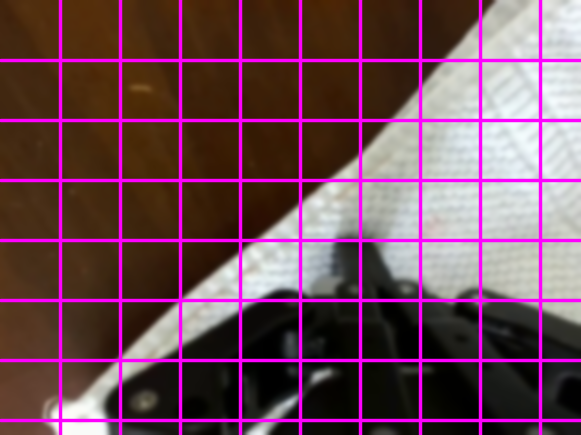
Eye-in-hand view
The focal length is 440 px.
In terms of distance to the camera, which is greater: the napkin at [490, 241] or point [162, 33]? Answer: The napkin at [490, 241].
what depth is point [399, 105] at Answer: Roughly 16.9cm.
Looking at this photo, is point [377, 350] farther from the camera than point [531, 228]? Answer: No.
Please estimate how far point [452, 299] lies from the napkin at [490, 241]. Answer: Roughly 2.8cm.
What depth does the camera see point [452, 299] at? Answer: Roughly 18.6cm.
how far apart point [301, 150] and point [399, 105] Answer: Roughly 4.1cm.
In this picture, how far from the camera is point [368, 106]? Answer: Roughly 16.7cm.
